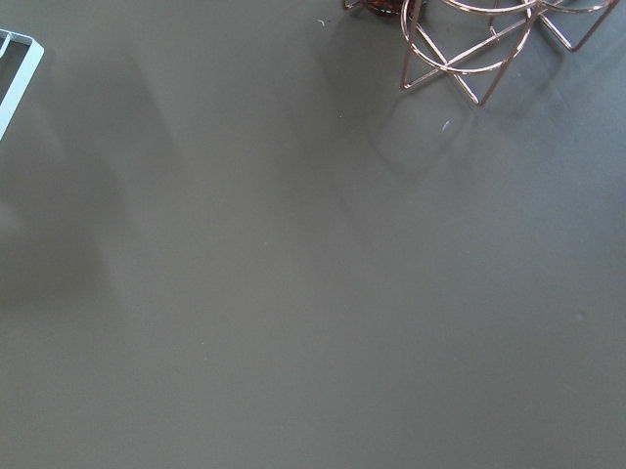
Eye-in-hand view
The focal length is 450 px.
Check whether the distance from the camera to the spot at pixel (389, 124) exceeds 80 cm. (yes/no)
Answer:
no
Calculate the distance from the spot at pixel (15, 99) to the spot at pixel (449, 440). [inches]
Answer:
17.0 in
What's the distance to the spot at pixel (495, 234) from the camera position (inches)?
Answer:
13.0 in
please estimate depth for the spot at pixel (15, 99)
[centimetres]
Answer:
38.1 cm
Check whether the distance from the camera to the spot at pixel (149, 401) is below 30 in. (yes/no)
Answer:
yes
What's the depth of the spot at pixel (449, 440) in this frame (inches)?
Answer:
11.9 in
